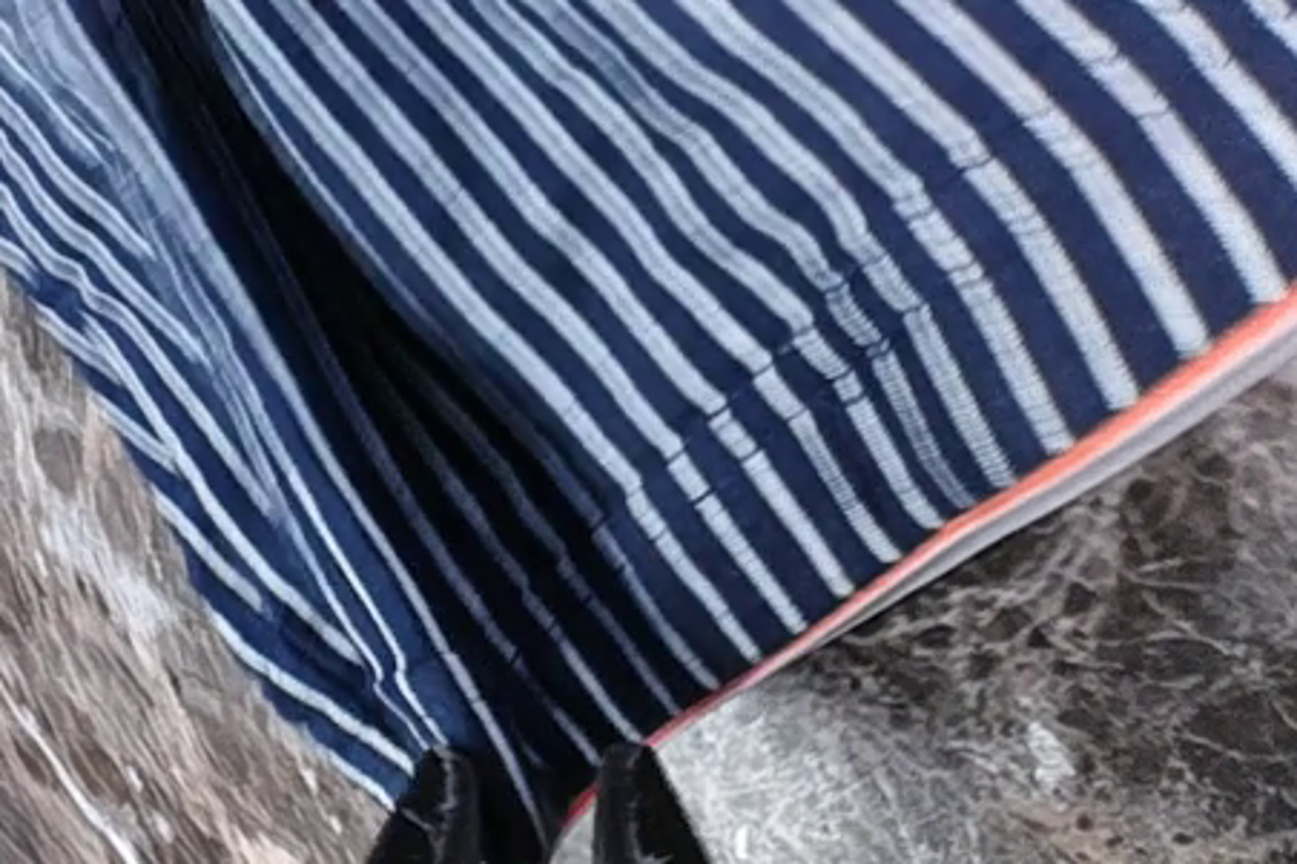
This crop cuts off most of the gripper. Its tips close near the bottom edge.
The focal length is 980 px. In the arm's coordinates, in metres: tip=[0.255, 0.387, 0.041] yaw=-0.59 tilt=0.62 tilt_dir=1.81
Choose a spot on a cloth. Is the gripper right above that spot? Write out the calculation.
Cloth: pixel (618, 139)
Where the gripper would land: (580, 786)
Gap right in the image ~ 0.001 m
Gap up in the image ~ 0.072 m
Image right, in the arm's axes = (cos(yaw), sin(yaw)) = (cos(-0.59), sin(-0.59)) = (0.831, -0.556)
Image up, in the arm's axes = (-sin(yaw), cos(yaw)) = (0.556, 0.831)
Move = gap right * image right + gap up * image up = 0.001 * (0.831, -0.556) + 0.072 * (0.556, 0.831) = (0.041, 0.059) m
Target = tip + move = (0.255, 0.387) + (0.041, 0.059) = (0.296, 0.446) m
Distance to move = sqrt(0.041**2 + 0.059**2) = 0.072 m
Lined up (within 0.02 m)? 0.072 >= 0.02, so no
